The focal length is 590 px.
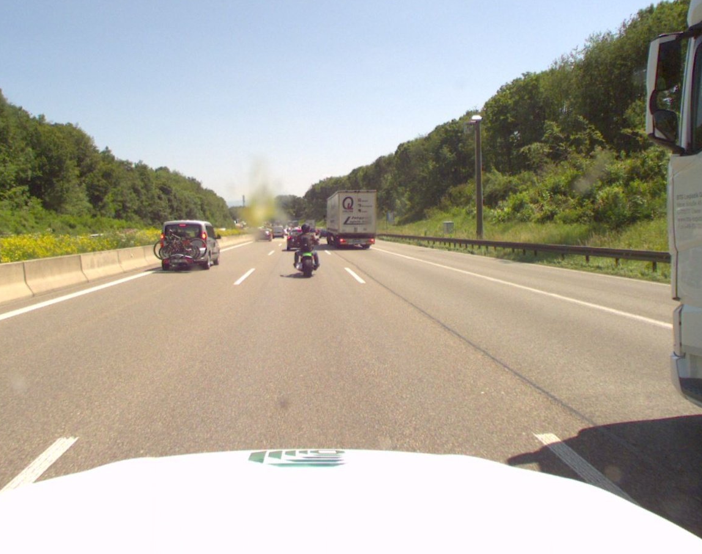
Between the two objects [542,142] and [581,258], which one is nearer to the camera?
[581,258]

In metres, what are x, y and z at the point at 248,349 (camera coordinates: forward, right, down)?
(7.48, -1.33, 0.89)

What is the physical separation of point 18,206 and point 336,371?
74.9 m

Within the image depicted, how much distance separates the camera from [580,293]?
535 inches

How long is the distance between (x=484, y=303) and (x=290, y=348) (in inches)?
217

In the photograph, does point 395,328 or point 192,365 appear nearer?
point 192,365

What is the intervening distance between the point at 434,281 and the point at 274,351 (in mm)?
9732

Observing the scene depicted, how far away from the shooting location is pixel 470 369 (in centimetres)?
654

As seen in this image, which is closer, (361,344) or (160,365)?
(160,365)

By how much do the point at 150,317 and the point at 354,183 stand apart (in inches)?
1188

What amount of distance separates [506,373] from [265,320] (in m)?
4.65

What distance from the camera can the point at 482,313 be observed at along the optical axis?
1047 cm

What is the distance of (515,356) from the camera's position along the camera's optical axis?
23.4ft

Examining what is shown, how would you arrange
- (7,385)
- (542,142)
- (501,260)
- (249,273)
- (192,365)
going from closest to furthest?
(7,385)
(192,365)
(249,273)
(501,260)
(542,142)

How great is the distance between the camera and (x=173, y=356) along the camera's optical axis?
272 inches

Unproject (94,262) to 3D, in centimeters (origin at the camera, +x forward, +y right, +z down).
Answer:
(1741, -790, -43)

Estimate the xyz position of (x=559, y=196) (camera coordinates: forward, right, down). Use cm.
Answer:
(3638, 1214, -483)

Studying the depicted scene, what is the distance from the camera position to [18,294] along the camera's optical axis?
1227cm

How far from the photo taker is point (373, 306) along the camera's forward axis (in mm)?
11437

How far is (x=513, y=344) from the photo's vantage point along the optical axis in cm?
783

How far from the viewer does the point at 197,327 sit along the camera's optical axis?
29.8 feet

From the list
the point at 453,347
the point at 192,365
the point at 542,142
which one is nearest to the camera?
the point at 192,365

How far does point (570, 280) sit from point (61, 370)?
1391 centimetres
